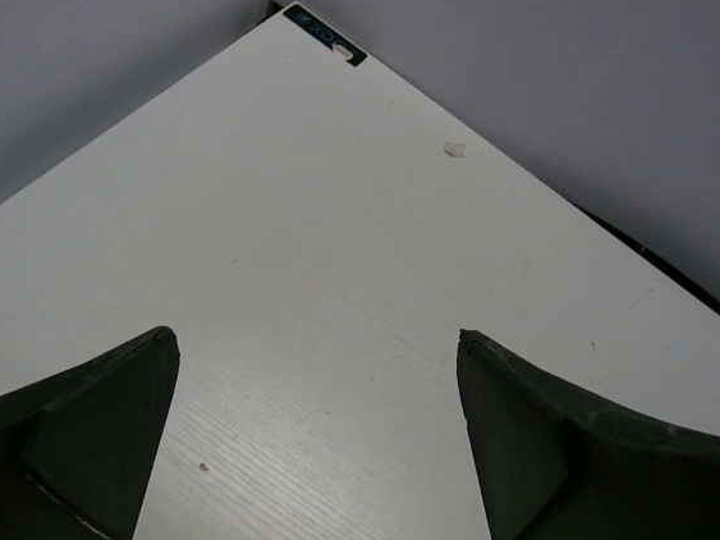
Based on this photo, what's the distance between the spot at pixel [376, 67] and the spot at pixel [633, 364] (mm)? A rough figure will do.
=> 448 millimeters
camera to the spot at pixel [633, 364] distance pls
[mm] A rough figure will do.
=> 545 millimeters
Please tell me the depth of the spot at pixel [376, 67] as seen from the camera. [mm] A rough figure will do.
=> 621 millimeters
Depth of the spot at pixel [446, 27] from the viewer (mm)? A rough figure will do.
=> 581 millimeters
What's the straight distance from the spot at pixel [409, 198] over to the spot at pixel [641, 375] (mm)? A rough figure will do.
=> 308 millimeters
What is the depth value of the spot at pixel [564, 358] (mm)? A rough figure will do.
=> 513 millimeters
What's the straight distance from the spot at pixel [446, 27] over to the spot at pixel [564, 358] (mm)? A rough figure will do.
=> 386 millimeters
